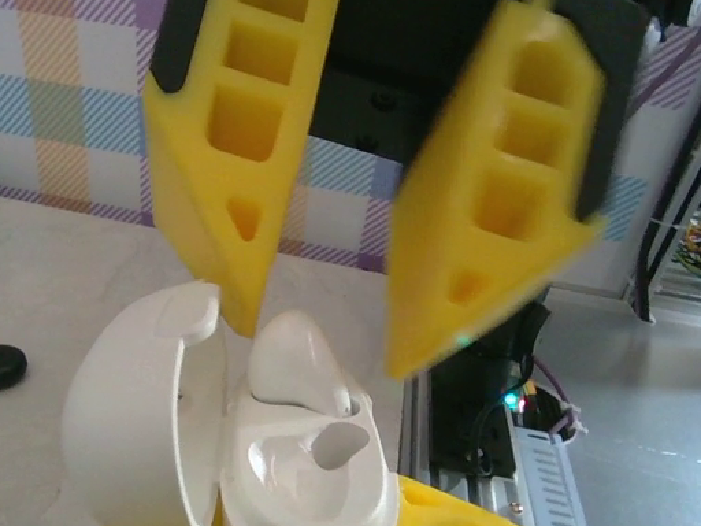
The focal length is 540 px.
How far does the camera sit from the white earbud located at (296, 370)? Approx. 7.7 centimeters
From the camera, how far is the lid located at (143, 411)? Approx. 5.6 centimeters
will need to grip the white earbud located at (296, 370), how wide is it Approx. 1.3 centimeters
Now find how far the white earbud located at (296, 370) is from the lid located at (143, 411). Approx. 2.6 centimeters
